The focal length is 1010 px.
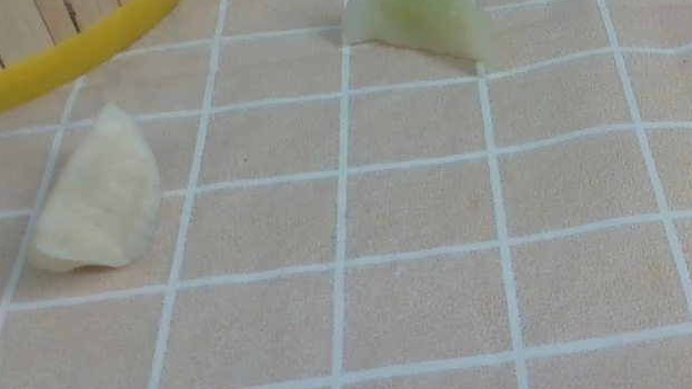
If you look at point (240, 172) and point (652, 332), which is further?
point (240, 172)

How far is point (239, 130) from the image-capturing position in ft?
1.173

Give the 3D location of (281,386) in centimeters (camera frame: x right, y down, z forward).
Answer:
(-1.7, 5.1, 27.6)

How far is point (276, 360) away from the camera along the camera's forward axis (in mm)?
283

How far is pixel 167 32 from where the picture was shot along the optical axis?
1.344 ft

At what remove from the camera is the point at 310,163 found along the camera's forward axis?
1.109 feet

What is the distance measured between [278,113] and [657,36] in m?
0.139

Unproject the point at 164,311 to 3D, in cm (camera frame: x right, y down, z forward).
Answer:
(-5.1, 3.4, 30.4)

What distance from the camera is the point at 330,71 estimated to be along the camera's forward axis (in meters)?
0.373

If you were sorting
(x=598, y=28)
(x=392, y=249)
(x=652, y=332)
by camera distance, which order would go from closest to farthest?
1. (x=652, y=332)
2. (x=392, y=249)
3. (x=598, y=28)

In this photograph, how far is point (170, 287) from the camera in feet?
1.018

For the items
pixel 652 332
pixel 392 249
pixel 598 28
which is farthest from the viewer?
pixel 598 28

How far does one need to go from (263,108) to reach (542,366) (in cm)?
15.0

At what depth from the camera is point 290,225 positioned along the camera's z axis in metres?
0.320

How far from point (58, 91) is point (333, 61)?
0.332 ft

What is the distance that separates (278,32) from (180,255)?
0.115 meters

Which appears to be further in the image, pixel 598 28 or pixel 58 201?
pixel 598 28

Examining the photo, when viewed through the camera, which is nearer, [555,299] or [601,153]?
[555,299]

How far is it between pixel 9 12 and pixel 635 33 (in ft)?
0.719

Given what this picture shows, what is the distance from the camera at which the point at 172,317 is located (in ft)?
0.990

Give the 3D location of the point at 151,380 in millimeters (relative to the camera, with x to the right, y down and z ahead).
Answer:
(-52, 50, 287)

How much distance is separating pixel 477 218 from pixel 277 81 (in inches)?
4.18

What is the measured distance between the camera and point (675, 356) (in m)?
0.256
